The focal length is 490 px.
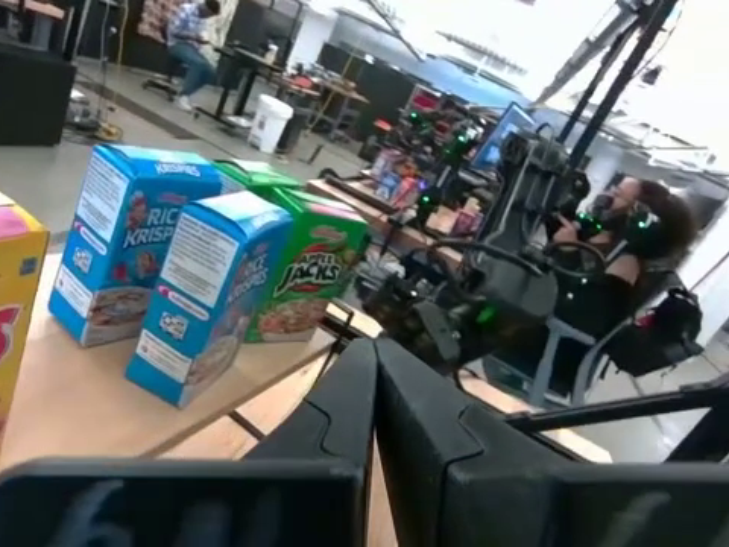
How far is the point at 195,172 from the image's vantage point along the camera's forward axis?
0.305 meters

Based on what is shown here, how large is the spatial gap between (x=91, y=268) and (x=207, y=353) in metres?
0.087

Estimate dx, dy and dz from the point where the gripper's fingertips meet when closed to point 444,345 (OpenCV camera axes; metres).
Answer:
(0.063, 0.040, 0.307)

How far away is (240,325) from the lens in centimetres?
32.0

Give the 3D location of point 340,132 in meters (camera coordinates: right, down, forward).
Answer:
(-0.245, -1.409, 4.945)

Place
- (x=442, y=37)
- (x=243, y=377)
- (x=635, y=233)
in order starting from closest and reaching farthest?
(x=243, y=377) → (x=635, y=233) → (x=442, y=37)

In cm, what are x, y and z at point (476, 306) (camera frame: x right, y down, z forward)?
(10.5, 3.1, 47.7)

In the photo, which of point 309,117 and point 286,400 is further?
point 309,117

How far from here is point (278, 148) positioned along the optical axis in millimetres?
4994

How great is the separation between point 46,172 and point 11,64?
59.5 cm

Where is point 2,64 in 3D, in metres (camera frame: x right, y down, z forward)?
(-1.969, -1.136, 2.532)

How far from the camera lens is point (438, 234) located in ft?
5.815

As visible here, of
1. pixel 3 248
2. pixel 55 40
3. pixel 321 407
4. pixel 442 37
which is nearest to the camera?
pixel 321 407

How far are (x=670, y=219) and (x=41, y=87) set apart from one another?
10.924 feet

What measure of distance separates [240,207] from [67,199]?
110.81 inches

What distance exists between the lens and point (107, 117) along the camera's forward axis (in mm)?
3850

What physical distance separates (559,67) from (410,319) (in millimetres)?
4632

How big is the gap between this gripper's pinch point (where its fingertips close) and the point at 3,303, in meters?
0.146

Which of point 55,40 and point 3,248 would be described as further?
point 55,40

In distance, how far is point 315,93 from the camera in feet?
15.841

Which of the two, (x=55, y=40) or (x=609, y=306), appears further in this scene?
(x=55, y=40)

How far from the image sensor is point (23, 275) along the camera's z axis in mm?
171

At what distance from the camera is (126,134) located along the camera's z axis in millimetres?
3701

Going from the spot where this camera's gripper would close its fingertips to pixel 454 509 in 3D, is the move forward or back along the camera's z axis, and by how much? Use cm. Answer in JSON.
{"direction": "back", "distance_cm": 5.2}

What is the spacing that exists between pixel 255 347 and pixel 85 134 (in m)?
3.936

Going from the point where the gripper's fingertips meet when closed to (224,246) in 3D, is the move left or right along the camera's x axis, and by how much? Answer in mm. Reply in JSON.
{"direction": "left", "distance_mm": 78}

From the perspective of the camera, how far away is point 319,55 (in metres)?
4.821
